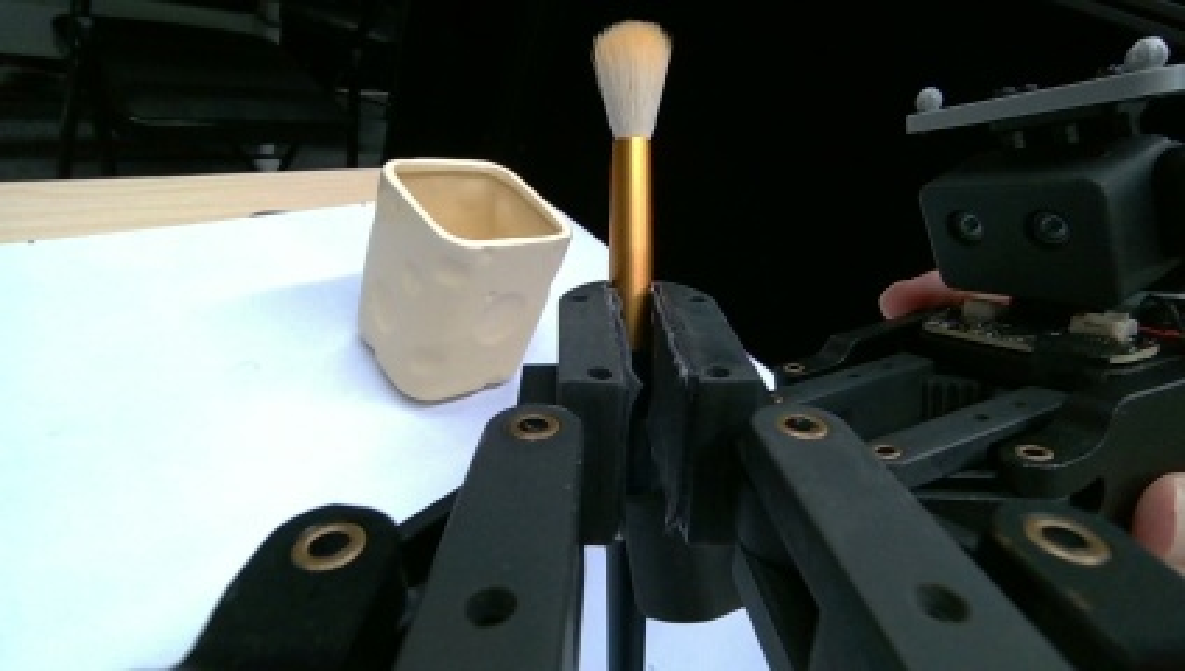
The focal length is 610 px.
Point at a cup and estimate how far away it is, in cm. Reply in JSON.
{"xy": [462, 275], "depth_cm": 28.1}
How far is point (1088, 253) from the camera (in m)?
0.126
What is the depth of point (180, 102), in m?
0.978
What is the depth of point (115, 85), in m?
0.935
